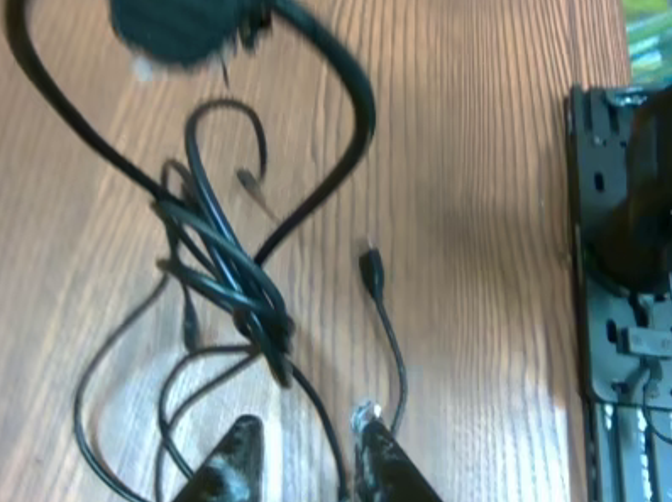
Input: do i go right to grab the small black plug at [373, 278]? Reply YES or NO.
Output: YES
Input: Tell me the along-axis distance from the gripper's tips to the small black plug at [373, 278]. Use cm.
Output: 27
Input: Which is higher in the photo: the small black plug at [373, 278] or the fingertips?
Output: the small black plug at [373, 278]
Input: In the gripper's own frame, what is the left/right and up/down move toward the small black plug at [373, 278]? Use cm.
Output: 4 right, then 12 down
